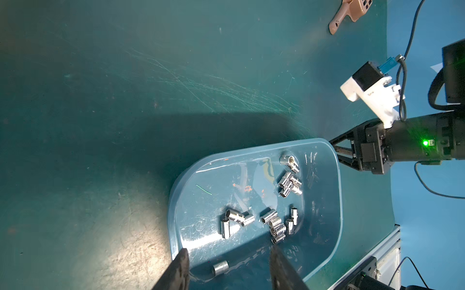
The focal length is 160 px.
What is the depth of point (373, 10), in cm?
43.1
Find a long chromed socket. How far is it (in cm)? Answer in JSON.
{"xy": [272, 213], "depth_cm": 25.0}
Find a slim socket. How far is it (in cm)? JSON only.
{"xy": [225, 221], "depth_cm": 20.6}
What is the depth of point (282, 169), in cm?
26.6
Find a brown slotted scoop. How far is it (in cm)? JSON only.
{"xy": [354, 12], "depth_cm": 36.3}
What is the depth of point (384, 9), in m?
0.469
